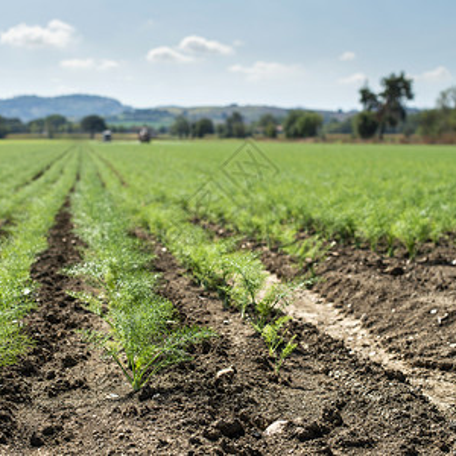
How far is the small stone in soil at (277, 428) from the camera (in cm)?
391.2
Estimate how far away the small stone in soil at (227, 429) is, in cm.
385.7
